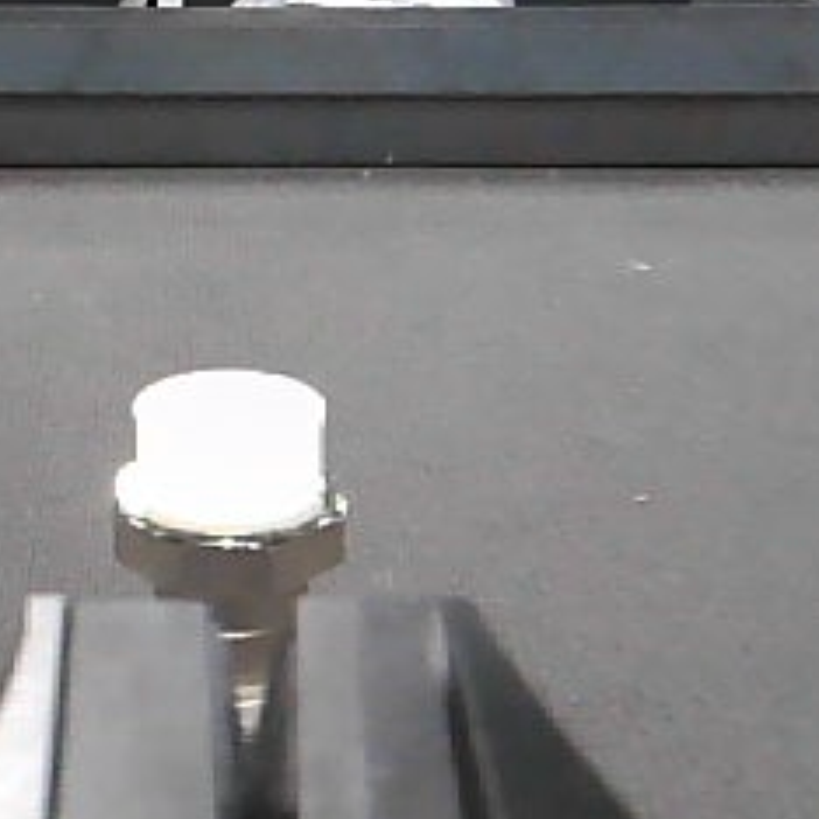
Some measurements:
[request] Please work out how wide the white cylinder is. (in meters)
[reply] Roughly 0.039 metres.
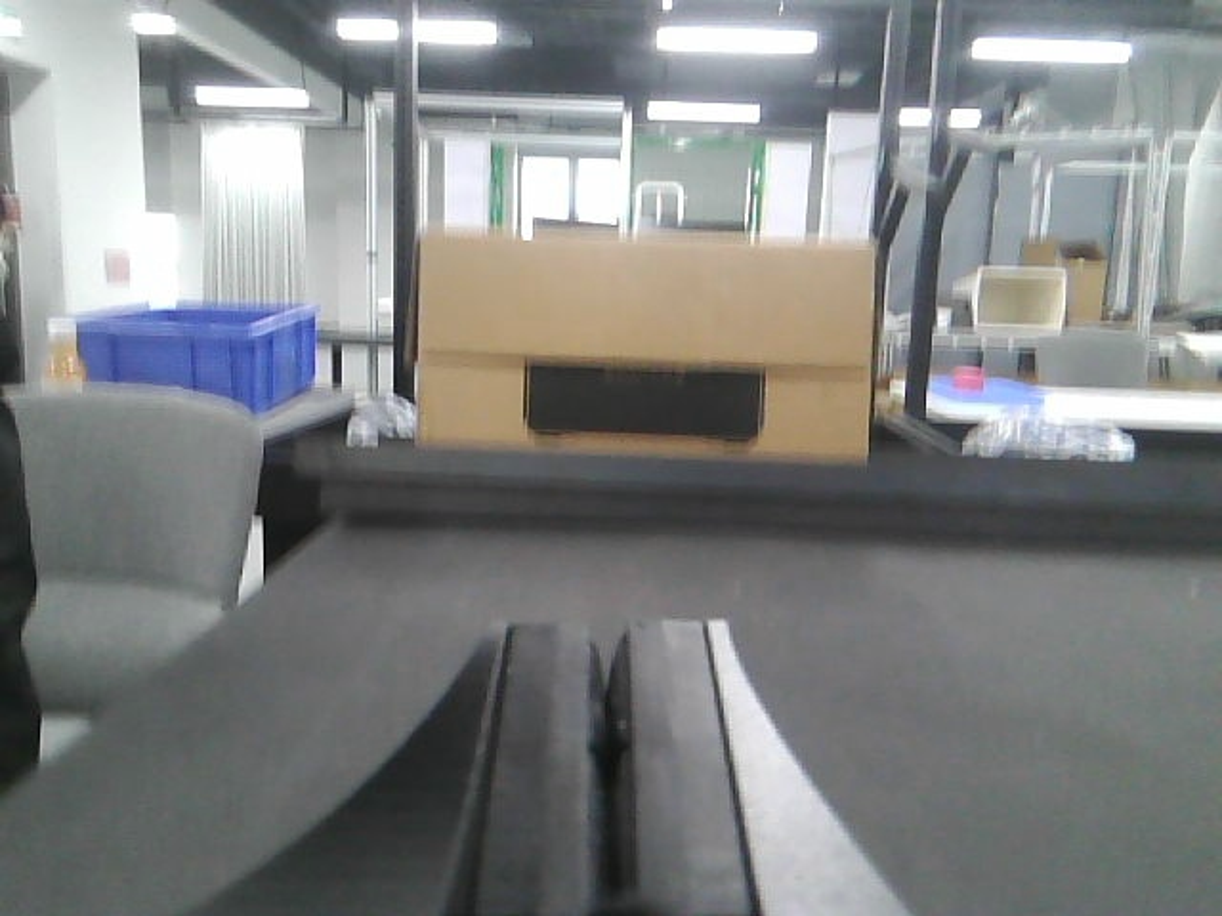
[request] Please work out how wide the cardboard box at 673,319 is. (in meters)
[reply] Roughly 0.205 metres.
